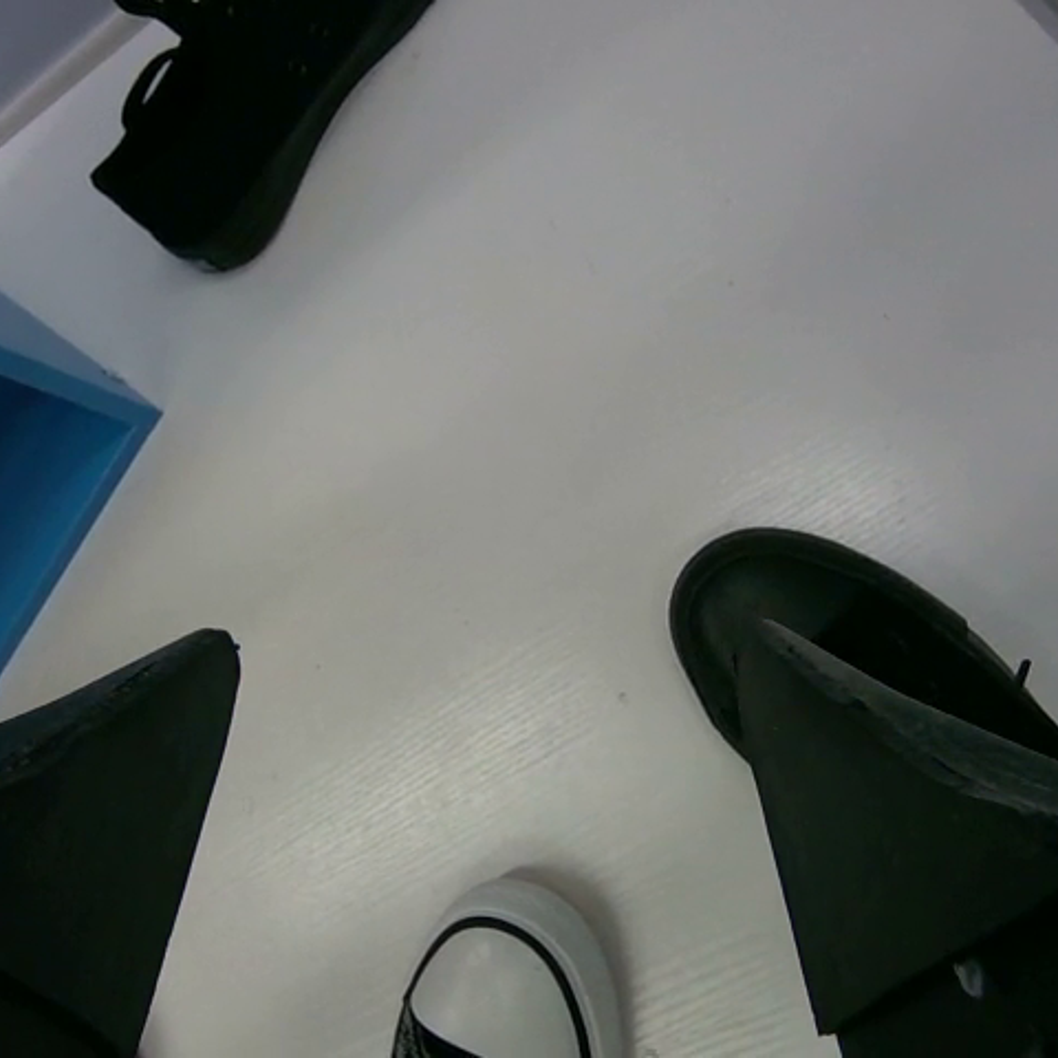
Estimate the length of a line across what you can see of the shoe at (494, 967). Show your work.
Physical span ≈ 7.1 cm
Opposite edges: (419, 967), (607, 967)
Span in the image = 607 − 419 = 188 px
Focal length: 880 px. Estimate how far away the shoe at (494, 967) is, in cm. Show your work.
Distance from the camera = focal length × physical span / span in the image = 880 × 7.1 / 188 = 33.2 cm
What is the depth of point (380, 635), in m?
0.392
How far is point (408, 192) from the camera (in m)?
0.425
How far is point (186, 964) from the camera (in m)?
0.395
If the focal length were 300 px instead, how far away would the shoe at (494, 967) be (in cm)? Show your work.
Distance from the camera = focal length × physical span / span in the image = 300 × 7.1 / 188 = 11.3 cm
